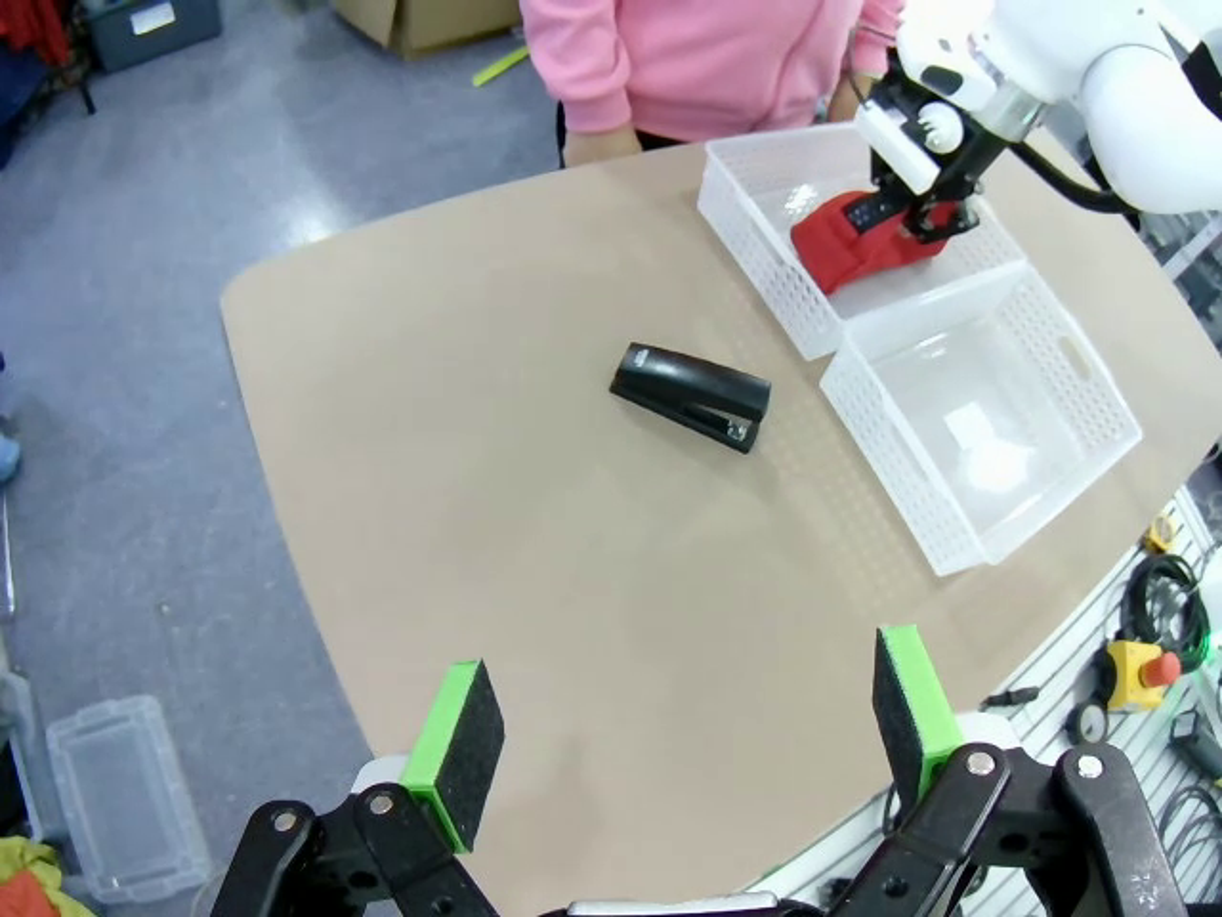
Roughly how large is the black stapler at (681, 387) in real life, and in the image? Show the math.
True span ≈ 11.0 cm
Edges: (621, 363), (761, 419)
Apparent span = sqrt((761 - 621)^2 + (419 - 363)^2) = 151 px
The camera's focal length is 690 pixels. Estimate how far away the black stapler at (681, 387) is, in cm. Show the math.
Depth = focal length * true span / apparent span = 690 * 11.0 / 151 = 50.3 cm
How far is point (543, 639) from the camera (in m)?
0.451
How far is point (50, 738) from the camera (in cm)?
104.3
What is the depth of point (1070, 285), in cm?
72.3
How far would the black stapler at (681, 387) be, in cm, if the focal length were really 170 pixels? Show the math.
Depth = focal length * true span / apparent span = 170 * 11.0 / 151 = 12.4 cm
